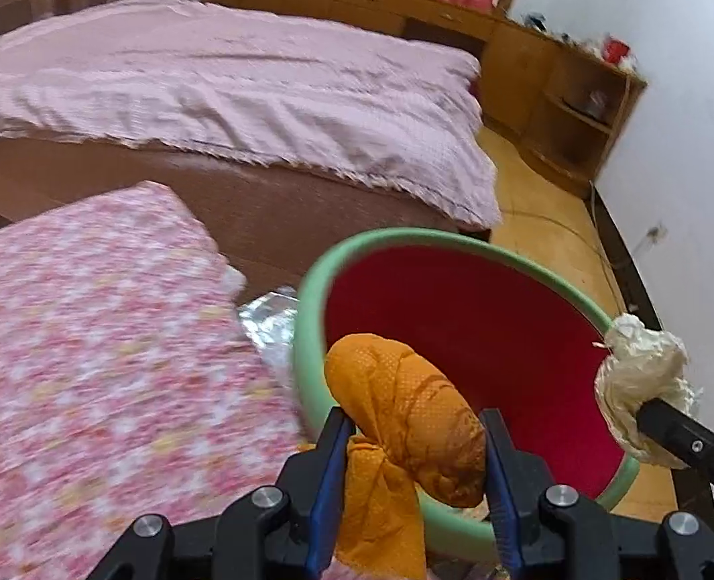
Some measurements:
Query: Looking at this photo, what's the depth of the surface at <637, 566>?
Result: It's about 2.0 inches away.
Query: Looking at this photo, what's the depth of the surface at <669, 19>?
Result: It's about 52.2 inches away.
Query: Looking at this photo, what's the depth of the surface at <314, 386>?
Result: It's about 7.5 inches away.
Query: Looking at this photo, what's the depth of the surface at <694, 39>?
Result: It's about 43.9 inches away.
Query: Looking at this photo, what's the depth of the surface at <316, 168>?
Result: It's about 24.8 inches away.
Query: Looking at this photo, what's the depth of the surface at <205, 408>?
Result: It's about 7.8 inches away.
